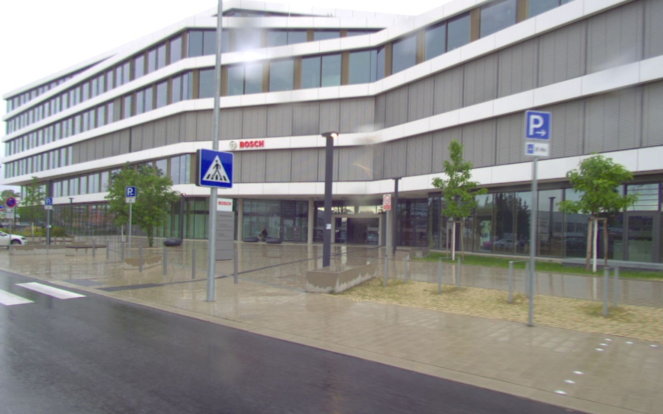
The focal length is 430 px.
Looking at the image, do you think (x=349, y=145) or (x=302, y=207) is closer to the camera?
(x=349, y=145)

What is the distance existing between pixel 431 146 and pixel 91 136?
4876 cm

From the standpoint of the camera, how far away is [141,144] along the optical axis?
51.0 m

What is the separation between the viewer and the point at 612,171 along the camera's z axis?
50.5 feet

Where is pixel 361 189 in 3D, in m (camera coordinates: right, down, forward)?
(2.66, -1.50, 37.72)

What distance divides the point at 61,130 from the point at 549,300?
7704 centimetres

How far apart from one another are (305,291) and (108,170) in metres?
56.5

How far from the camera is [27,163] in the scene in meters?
78.6

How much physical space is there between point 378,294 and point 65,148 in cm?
7105

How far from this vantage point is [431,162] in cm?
3233

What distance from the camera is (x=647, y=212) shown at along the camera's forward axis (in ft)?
71.3

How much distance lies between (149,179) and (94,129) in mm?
35602

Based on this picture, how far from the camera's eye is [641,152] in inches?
824

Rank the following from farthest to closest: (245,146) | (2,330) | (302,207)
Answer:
(302,207) → (245,146) → (2,330)

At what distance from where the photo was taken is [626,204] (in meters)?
15.8

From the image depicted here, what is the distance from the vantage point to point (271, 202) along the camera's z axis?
161 feet

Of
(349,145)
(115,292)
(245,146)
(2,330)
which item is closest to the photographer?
(115,292)

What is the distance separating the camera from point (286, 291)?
1029 cm

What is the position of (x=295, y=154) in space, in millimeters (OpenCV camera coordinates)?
(-3394, -4805, 40560)

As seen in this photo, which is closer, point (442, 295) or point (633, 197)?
point (442, 295)

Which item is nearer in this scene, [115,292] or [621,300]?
[621,300]

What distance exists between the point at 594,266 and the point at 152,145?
4564 centimetres

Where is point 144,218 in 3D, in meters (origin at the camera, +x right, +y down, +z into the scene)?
(-13.58, 0.83, 31.23)
